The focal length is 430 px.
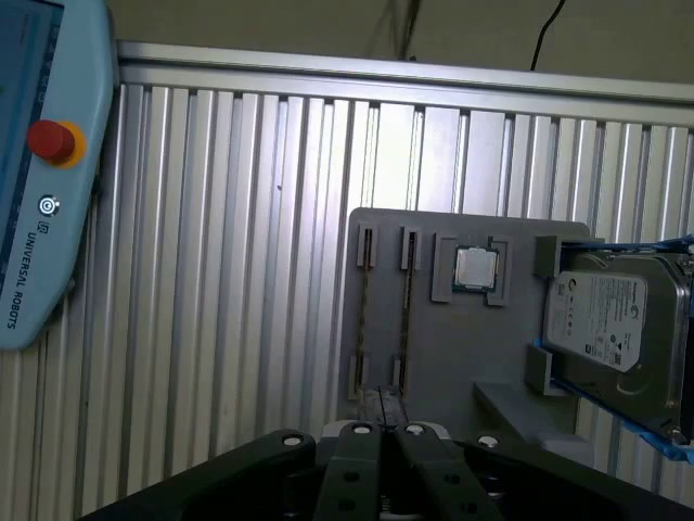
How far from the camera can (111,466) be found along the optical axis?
380 millimetres

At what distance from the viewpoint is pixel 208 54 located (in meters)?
0.367

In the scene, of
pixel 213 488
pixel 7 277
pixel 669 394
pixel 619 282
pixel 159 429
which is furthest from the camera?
pixel 159 429

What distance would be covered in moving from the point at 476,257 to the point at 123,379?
0.325m

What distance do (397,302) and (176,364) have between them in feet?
0.666

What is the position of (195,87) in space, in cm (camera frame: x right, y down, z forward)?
(-13.3, -15.5, 37.2)

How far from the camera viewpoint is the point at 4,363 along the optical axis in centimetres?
37.9

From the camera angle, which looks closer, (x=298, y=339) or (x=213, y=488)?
(x=213, y=488)

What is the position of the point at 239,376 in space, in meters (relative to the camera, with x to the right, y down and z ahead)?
(-0.096, 0.098, 0.377)

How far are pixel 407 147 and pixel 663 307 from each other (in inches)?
8.75

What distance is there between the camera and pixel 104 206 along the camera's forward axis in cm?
37.3

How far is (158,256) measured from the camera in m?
0.376

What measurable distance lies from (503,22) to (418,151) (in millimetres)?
601

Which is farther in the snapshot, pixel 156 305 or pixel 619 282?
pixel 156 305

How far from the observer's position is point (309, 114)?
14.59 inches

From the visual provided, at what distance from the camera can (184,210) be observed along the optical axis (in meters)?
0.375

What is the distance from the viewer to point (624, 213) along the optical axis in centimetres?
36.9

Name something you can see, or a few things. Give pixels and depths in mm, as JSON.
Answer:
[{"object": "ram", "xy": [407, 316], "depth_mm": 365}, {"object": "grey holder tray", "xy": [455, 347], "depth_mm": 368}]
